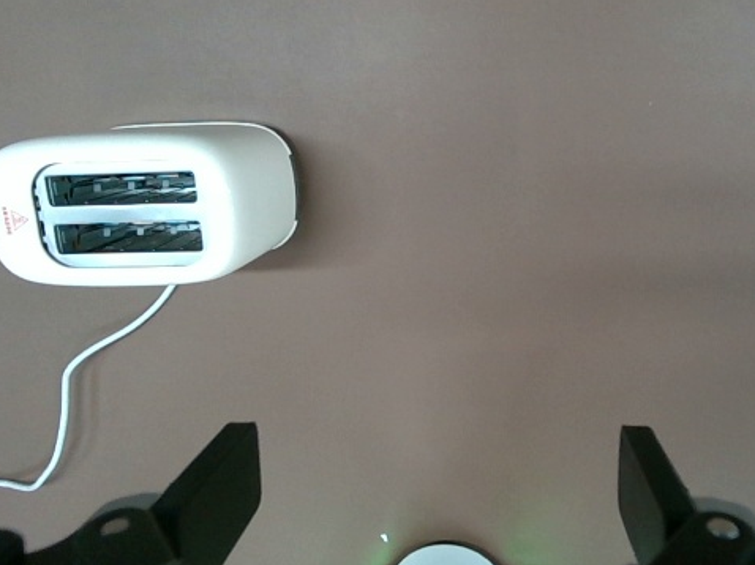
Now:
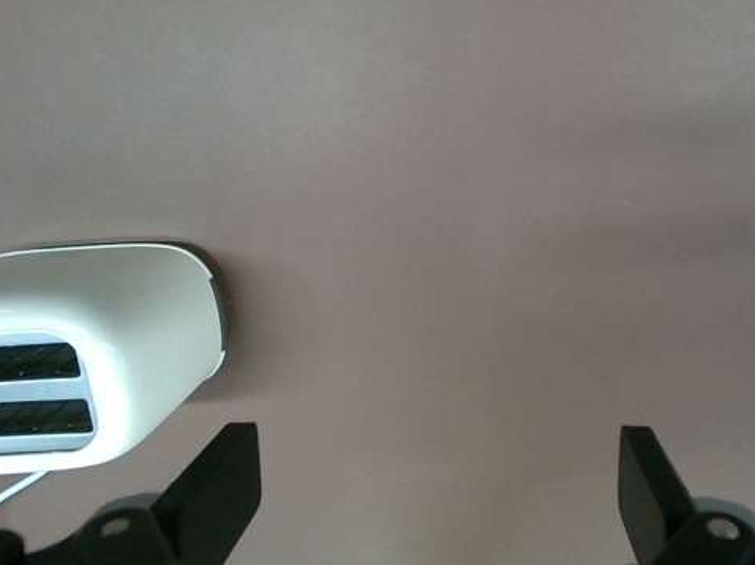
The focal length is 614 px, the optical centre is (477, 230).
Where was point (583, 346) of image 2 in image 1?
[607, 231]
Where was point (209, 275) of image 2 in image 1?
[289, 152]
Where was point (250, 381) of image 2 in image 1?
[315, 252]
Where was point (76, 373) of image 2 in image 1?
[194, 198]
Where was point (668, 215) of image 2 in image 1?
[686, 116]
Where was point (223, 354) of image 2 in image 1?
[295, 223]
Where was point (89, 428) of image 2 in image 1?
[199, 247]
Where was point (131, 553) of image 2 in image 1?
on the gripper
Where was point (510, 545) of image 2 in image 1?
[535, 414]
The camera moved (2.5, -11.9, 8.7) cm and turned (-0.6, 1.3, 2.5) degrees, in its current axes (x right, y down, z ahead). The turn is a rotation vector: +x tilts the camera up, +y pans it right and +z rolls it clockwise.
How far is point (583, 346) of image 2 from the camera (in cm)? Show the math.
Same point in image 1: (607, 231)
Lens distortion: small
Corrected for the turn = (607, 231) rotated by (0.6, -1.3, -2.5) degrees = (592, 219)
Disparity in y = 219 − 346 = -127 px
Pixels from centre = 219 − 230 = -11 px
Depth = (focal length × move down − pixels from centre × move ahead) ÷ disparity = (614 × (-11.9) − (-11) × 8.7) ÷ (-127) = (-7306.6 − (-95.7)) ÷ (-127) = -7210.9 ÷ (-127) = 56.8 cm
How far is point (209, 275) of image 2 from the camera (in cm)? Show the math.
Same point in image 1: (289, 152)
Lens distortion: small
Corrected for the turn = (289, 152) rotated by (0.6, -1.3, -2.5) degrees = (270, 154)
Disparity in y = 154 − 275 = -121 px
Pixels from centre = 154 − 230 = -76 px
Depth = (focal length × move down − pixels from centre × move ahead) ÷ disparity = (614 × (-11.9) − (-76) × 8.7) ÷ (-121) = (-7306.6 − (-661.2)) ÷ (-121) = -6645.4 ÷ (-121) = 54.9 cm
